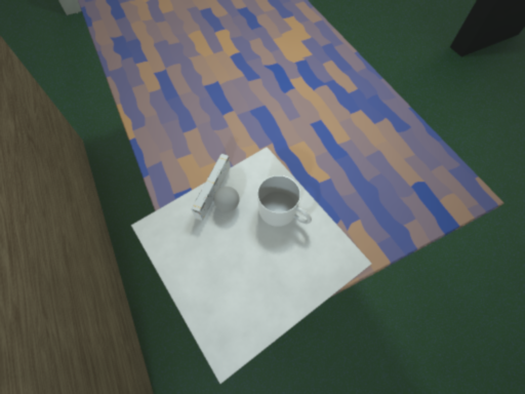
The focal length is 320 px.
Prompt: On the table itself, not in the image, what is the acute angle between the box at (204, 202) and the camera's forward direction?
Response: 21 deg.

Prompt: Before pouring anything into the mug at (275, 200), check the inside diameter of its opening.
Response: 8.6 cm.

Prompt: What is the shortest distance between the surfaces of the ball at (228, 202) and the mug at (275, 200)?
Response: 4.2 cm.

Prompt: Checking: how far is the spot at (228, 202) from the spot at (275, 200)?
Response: 11.3 cm.

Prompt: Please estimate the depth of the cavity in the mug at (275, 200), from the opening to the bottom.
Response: 6.5 cm.

